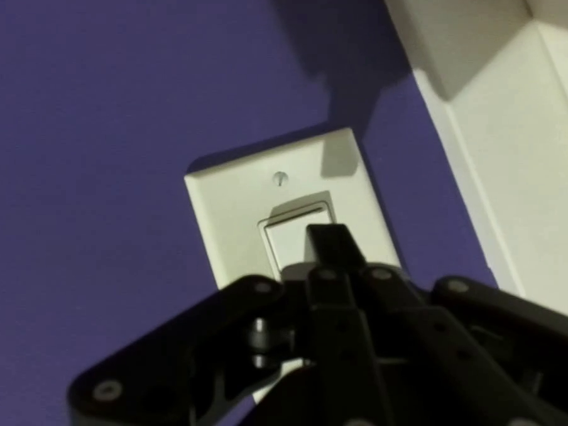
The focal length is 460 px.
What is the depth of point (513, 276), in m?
0.20
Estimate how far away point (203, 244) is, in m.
0.21
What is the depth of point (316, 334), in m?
0.09
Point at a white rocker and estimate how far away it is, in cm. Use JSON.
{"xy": [288, 240], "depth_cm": 20.7}
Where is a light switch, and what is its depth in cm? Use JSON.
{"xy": [237, 215], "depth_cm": 20.5}
